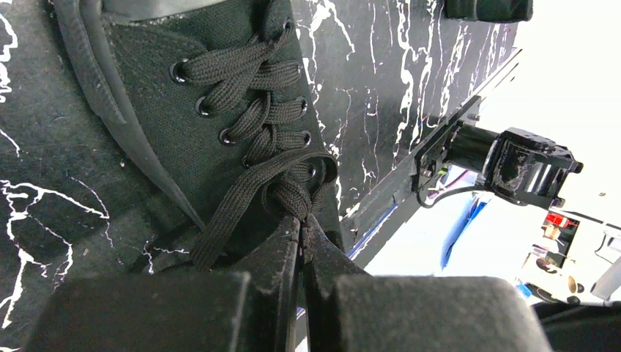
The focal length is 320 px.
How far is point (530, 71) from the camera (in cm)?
59.8
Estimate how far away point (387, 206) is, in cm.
40.1
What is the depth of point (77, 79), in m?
0.120
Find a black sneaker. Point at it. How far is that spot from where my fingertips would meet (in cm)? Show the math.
Where the fingertips would meet: at (299, 216), depth ≈ 14.9 cm
Black sneaker: at (188, 69), depth ≈ 11.9 cm
Forward = object depth − fingertip depth = 11.9 − 14.9 = -3.0 cm
Right of the fingertips ≈ -4.2 cm
Down from the fingertips ≈ -5.9 cm
Distance = √(forward² + right² + down²) = √((-3.0)² + (-4.2)² + (-5.9)²) = 7.8 cm
